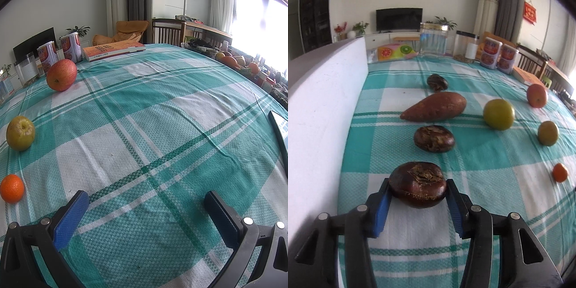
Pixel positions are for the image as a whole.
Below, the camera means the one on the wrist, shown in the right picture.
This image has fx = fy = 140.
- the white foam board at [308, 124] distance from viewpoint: 6.6 centimeters
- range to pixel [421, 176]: 10.0 centimeters
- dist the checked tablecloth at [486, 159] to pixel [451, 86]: 17.5 centimeters
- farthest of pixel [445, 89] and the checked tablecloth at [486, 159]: Pixel [445, 89]
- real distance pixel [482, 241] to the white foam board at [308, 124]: 12.8 centimeters
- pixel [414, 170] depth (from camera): 10.4 centimeters
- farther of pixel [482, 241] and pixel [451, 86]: Pixel [451, 86]
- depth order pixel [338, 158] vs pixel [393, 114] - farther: Pixel [393, 114]
